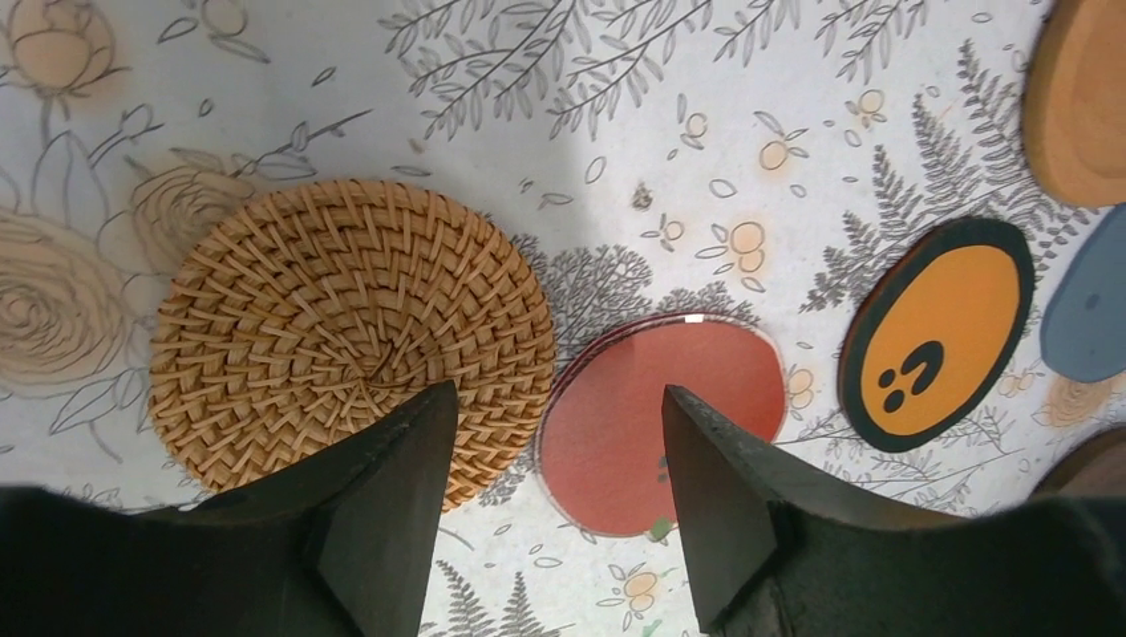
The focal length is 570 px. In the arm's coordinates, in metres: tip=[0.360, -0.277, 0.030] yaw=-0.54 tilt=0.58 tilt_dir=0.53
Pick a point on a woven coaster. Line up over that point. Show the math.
Woven coaster: at (357, 295)
Going straight down, the gripper lands at: (547, 380)
Error right in the image: about -0.047 m
Error up in the image: about 0.028 m
Image right, in the arm's axes = (cos(yaw), sin(yaw)) = (cos(-0.54), sin(-0.54)) = (0.858, -0.514)
Image up, in the arm's axes = (-sin(yaw), cos(yaw)) = (0.514, 0.858)
Move = error right * image right + error up * image up = -0.047 * (0.858, -0.514) + 0.028 * (0.514, 0.858) = (-0.026, 0.048) m
Goal = tip + move = (0.360, -0.277) + (-0.026, 0.048) = (0.334, -0.229) m
Length of the move = sqrt((-0.026)^2 + 0.048^2) = 0.055 m
Lined up before the move (within 0.02 m)? 0.055 >= 0.02, so no
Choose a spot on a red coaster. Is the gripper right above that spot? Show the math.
Red coaster: at (689, 351)
Going straight down, the gripper lands at: (547, 380)
Error right in the image: about 0.048 m
Error up in the image: about 0.000 m
Image right, in the arm's axes = (cos(yaw), sin(yaw)) = (cos(-0.54), sin(-0.54)) = (0.858, -0.514)
Image up, in the arm's axes = (-sin(yaw), cos(yaw)) = (0.514, 0.858)
Move = error right * image right + error up * image up = 0.048 * (0.858, -0.514) + 0.000 * (0.514, 0.858) = (0.041, -0.025) m
Goal = tip + move = (0.360, -0.277) + (0.041, -0.025) = (0.401, -0.302) m
Length of the move = sqrt(0.041^2 + (-0.025)^2) = 0.048 m
Lined up (within 0.02 m)? 0.048 >= 0.02, so no
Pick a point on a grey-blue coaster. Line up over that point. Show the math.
Grey-blue coaster: at (1085, 315)
Going straight down, the gripper lands at: (547, 380)
Error right in the image: about 0.223 m
Error up in the image: about -0.005 m (measured parallel to the ground, though from here the point appears above the landing spot)
Image right, in the arm's axes = (cos(yaw), sin(yaw)) = (cos(-0.54), sin(-0.54)) = (0.858, -0.514)
Image up, in the arm's axes = (-sin(yaw), cos(yaw)) = (0.514, 0.858)
Move = error right * image right + error up * image up = 0.223 * (0.858, -0.514) + (-0.005) * (0.514, 0.858) = (0.189, -0.119) m
Goal = tip + move = (0.360, -0.277) + (0.189, -0.119) = (0.549, -0.396) m
Length of the move = sqrt(0.189^2 + (-0.119)^2) = 0.223 m
Lined up before the move (within 0.02 m)? 0.223 >= 0.02, so no
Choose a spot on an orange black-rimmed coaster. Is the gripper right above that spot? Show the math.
Orange black-rimmed coaster: at (932, 339)
Going straight down, the gripper lands at: (547, 380)
Error right in the image: about 0.145 m
Error up in the image: about -0.006 m (measured parallel to the ground, though from here the point appears above the landing spot)
Image right, in the arm's axes = (cos(yaw), sin(yaw)) = (cos(-0.54), sin(-0.54)) = (0.858, -0.514)
Image up, in the arm's axes = (-sin(yaw), cos(yaw)) = (0.514, 0.858)
Move = error right * image right + error up * image up = 0.145 * (0.858, -0.514) + (-0.006) * (0.514, 0.858) = (0.121, -0.080) m
Goal = tip + move = (0.360, -0.277) + (0.121, -0.080) = (0.481, -0.357) m
Length of the move = sqrt(0.121^2 + (-0.080)^2) = 0.145 m
Lined up (within 0.02 m)? 0.145 >= 0.02, so no
